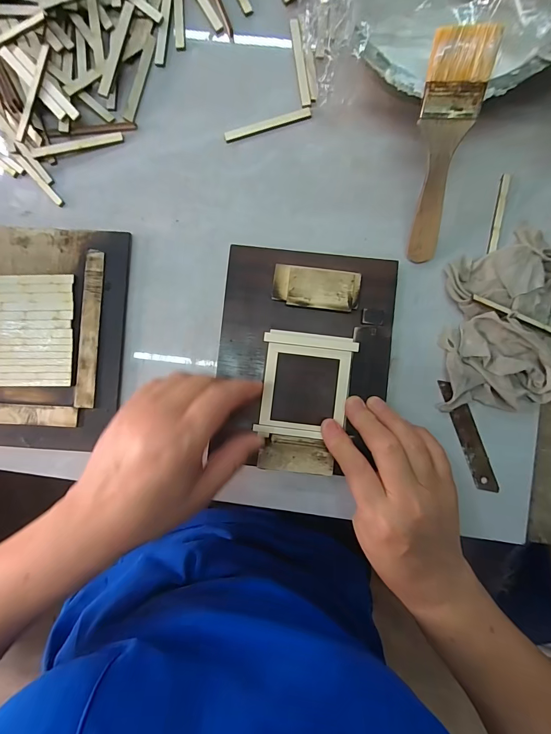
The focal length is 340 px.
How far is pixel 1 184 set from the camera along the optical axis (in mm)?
314

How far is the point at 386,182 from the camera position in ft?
1.017

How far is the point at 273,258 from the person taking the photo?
0.985 feet

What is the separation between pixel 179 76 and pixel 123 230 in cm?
15.1

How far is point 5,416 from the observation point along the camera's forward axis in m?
0.302

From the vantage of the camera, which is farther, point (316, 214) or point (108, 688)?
point (316, 214)

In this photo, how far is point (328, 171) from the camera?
31.0 centimetres

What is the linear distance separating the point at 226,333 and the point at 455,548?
0.821ft

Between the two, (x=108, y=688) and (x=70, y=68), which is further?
(x=70, y=68)

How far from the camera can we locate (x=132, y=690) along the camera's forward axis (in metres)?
0.184

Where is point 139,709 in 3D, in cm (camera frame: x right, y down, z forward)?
(-6.9, 17.5, 17.5)

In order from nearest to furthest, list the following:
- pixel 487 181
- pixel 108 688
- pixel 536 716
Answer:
pixel 108 688, pixel 536 716, pixel 487 181

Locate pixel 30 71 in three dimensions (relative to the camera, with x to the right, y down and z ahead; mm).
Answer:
(-210, -254, 295)

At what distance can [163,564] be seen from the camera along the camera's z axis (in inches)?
12.80

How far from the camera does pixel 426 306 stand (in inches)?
11.98

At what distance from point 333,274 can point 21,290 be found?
0.894 ft

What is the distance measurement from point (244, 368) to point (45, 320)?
0.180m

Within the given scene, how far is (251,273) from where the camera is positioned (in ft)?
0.983

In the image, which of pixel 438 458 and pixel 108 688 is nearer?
pixel 108 688

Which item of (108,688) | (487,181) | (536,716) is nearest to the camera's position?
(108,688)

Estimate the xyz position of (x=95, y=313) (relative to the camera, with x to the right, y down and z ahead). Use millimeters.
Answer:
(-160, -48, 305)

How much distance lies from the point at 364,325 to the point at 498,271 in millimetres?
116

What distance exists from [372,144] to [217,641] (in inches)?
16.07
